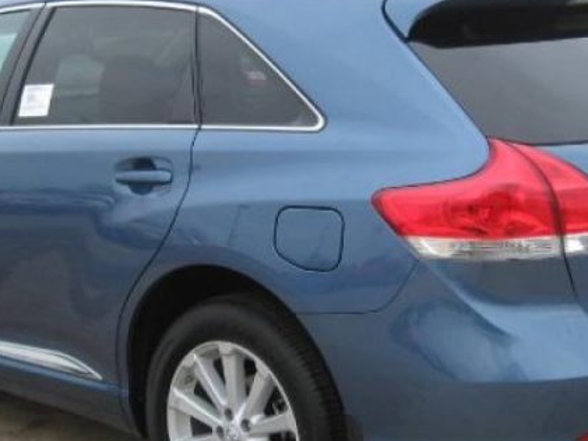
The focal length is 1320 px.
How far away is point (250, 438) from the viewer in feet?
12.0

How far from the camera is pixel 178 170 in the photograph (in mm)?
3825

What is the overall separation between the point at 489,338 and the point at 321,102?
0.84 meters

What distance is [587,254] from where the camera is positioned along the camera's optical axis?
3263 millimetres

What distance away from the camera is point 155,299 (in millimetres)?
3887

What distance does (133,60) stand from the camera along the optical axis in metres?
4.18

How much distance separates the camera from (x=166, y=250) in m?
3.76

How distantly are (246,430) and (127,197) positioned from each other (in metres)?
0.79

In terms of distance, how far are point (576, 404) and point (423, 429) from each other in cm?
38

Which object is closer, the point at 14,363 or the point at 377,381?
the point at 377,381

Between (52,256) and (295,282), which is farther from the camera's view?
(52,256)

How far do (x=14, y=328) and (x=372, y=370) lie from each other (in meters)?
1.56

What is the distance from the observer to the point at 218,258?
360 centimetres

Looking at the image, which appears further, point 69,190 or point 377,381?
point 69,190

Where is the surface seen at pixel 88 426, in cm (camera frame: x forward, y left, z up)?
(506, 79, -79)

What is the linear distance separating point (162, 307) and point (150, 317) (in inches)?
2.0

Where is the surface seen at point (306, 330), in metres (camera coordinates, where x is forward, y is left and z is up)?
(3.44, -0.03, -0.29)

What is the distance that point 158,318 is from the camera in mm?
3949

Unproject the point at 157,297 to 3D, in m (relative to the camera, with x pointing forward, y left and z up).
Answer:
(3.88, 0.40, -0.23)

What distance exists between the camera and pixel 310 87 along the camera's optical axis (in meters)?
3.64

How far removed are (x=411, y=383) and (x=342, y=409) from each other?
26 centimetres
